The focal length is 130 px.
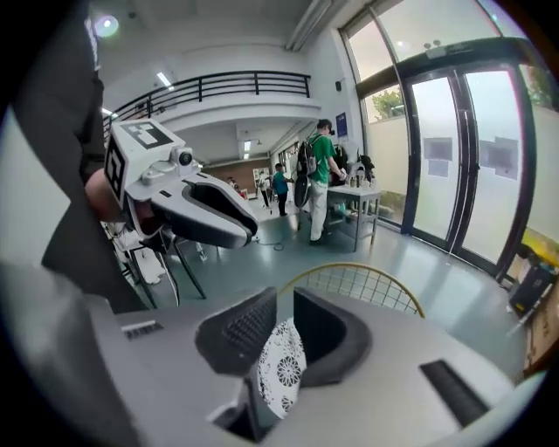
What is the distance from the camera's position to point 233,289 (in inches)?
50.89

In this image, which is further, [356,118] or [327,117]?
[327,117]

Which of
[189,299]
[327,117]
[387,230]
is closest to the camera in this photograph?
[189,299]

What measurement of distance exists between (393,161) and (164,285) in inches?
154.51

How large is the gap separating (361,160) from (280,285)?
2221mm

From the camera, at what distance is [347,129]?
207.6 cm

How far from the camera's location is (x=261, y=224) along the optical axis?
3128 millimetres

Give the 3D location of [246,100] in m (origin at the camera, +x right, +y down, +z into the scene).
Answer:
(-0.722, -2.543, 2.149)

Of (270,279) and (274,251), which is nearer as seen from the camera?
(270,279)

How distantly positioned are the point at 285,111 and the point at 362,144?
6.063 feet

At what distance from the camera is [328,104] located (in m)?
2.279

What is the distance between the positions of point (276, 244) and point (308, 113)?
3.135 meters

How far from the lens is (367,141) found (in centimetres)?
206.1

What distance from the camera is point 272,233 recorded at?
8.392 feet

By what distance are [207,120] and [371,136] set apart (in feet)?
10.794

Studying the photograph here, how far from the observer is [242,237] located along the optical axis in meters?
0.116

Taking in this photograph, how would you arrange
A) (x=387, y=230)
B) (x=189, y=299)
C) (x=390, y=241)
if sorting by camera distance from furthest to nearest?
(x=387, y=230)
(x=390, y=241)
(x=189, y=299)

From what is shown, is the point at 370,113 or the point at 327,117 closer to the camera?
the point at 370,113

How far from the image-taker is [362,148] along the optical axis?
2118mm

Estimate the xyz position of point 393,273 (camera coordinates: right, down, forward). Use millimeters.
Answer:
(1213, 562, 1118)

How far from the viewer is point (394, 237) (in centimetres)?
170.3

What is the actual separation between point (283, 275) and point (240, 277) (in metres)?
0.516

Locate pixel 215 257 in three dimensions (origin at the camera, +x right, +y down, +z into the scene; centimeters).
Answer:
(-104.0, 57.3, 192.3)
